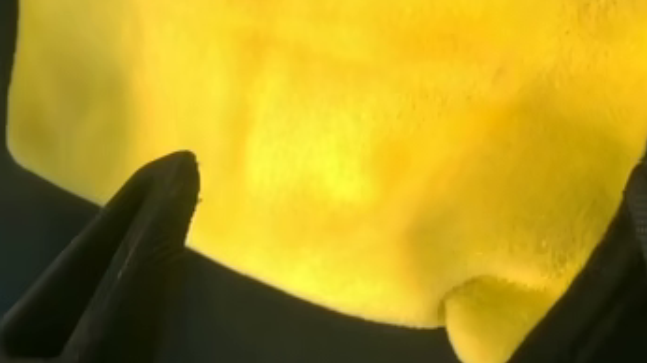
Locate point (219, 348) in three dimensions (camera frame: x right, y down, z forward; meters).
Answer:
(-0.046, 0.074, 0.270)

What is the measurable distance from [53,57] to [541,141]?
221 mm

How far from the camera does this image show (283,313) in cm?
24.8

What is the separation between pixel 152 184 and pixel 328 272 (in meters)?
0.113

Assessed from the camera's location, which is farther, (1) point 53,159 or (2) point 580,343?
(1) point 53,159

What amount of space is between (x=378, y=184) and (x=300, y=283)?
0.050 m

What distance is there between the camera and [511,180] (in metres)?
0.175

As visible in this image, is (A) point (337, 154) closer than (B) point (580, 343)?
No

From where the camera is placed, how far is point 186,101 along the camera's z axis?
0.803 ft

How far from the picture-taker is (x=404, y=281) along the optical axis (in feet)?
0.648

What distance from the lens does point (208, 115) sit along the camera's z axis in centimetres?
23.9

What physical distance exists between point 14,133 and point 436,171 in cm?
21.7

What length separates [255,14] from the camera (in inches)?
8.73

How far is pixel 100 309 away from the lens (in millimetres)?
85

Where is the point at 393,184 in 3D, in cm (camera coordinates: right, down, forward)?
(2.3, 0.1, 19.9)

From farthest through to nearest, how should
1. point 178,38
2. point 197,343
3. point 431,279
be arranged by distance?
point 197,343 > point 178,38 > point 431,279

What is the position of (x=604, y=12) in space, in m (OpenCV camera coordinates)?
(0.075, -0.045, 0.159)

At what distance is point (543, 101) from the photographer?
0.561 feet

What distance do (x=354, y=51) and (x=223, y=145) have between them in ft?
0.215

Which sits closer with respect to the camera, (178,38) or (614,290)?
(614,290)

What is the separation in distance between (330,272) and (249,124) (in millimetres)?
62

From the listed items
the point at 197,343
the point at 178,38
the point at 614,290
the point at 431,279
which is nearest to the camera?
the point at 614,290

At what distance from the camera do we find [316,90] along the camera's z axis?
0.213 m
